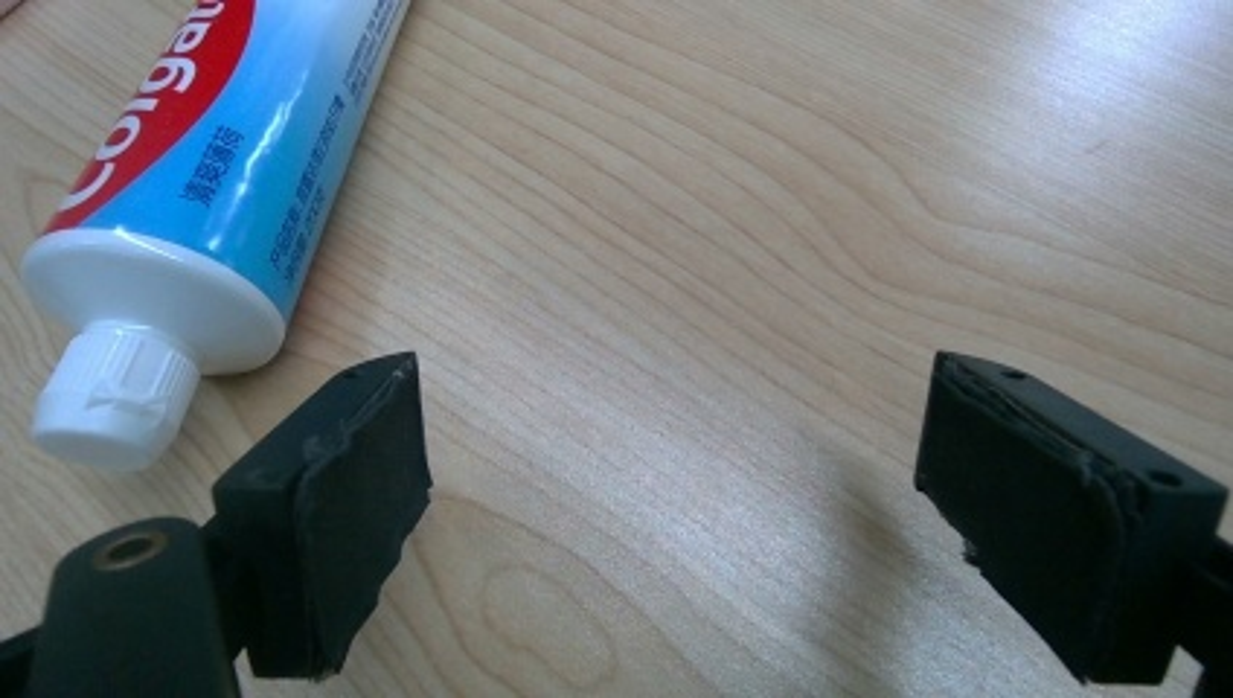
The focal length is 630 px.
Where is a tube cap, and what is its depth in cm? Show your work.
Location: (120, 385)
Endpoints: (84, 463), (149, 333)
Size in pixels = √((149 − 84)² + (463 − 333)²) = 145 px
Real size ≈ 2.1 cm
Depth = focal length × real size / size in pixels = 630 × 2.1 / 145 = 9.1 cm
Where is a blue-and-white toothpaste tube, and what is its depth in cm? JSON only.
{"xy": [164, 266], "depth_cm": 9.5}
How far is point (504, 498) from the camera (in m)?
0.112
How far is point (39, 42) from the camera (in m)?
0.175
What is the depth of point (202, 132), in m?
0.106
